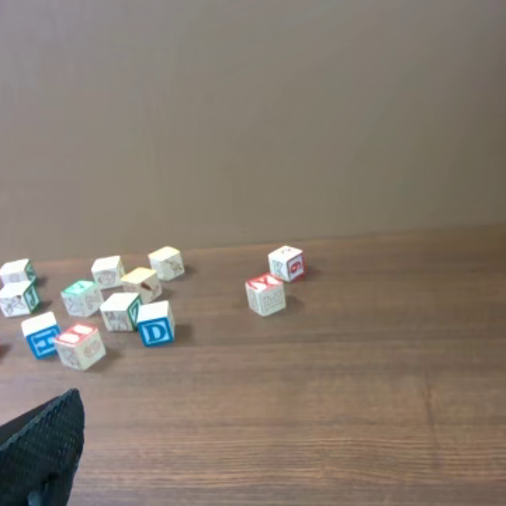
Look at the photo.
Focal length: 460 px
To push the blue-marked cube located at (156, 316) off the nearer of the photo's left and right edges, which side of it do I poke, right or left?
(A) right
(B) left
(A)
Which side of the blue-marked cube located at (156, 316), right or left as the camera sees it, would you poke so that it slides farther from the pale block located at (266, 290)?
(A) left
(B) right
(B)
